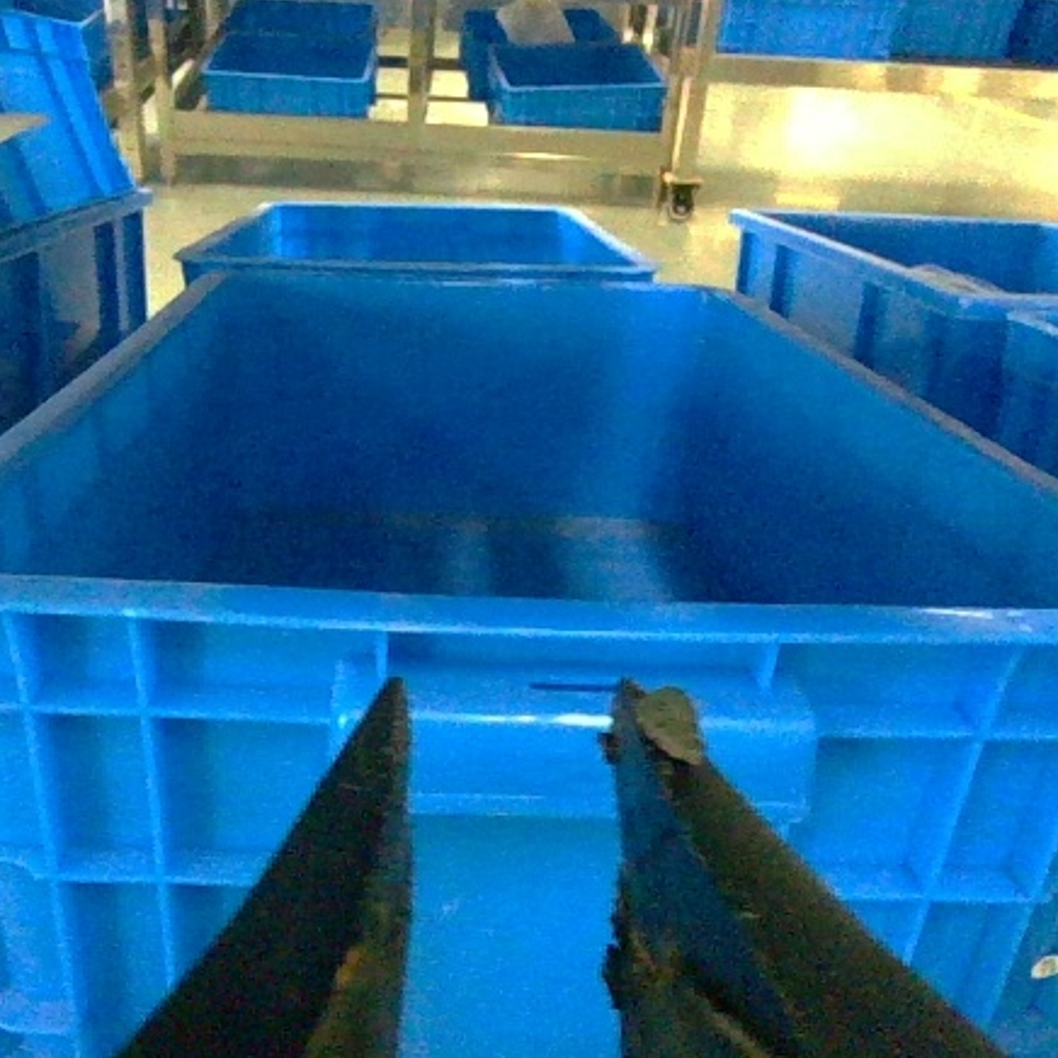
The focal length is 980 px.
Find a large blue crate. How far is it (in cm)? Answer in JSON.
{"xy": [513, 243], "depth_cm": 101.0}
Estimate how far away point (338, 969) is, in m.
0.06
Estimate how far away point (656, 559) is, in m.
0.59
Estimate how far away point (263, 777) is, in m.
0.22
